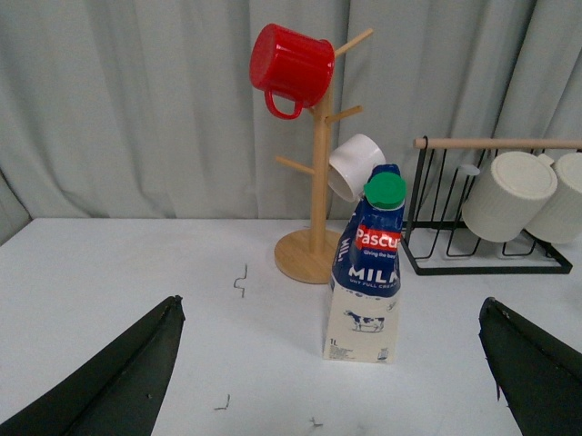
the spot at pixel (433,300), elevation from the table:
0.0 cm
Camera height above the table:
33.1 cm
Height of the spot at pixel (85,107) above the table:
20.6 cm
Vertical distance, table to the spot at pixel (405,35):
29.7 cm
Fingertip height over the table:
26.0 cm
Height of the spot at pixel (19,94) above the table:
22.3 cm
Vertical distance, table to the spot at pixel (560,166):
16.0 cm
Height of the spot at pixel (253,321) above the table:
0.0 cm
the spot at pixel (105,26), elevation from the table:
30.7 cm
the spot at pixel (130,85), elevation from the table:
23.4 cm
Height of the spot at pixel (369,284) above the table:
12.7 cm
